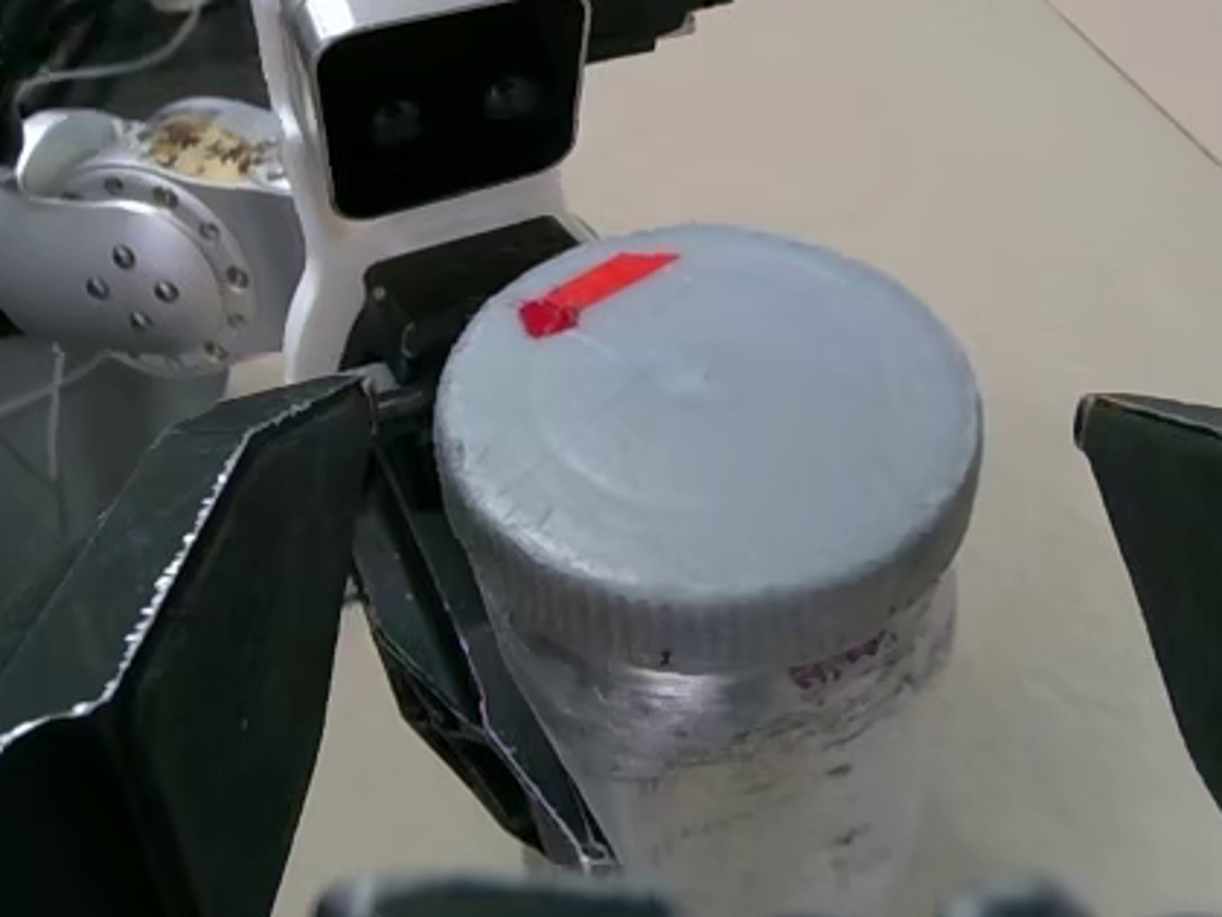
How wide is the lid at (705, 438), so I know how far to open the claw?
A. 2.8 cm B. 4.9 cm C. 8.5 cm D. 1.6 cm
B
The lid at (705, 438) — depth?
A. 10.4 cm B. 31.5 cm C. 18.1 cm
A
